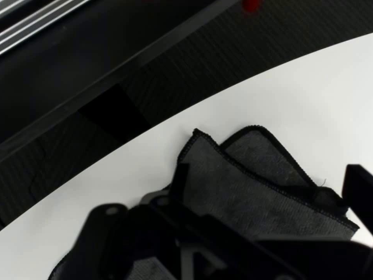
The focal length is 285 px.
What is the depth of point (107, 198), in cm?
26.0
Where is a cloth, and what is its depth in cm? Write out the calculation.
Location: (229, 186)
Edges: (183, 148), (356, 229)
Apparent size = √((356 - 183)² + (229 - 148)²) = 191 px
Real size ≈ 15.2 cm
Depth = focal length · real size / apparent size = 285 · 15.2 / 191 = 22.7 cm
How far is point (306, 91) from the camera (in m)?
0.284
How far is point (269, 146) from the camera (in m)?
0.264
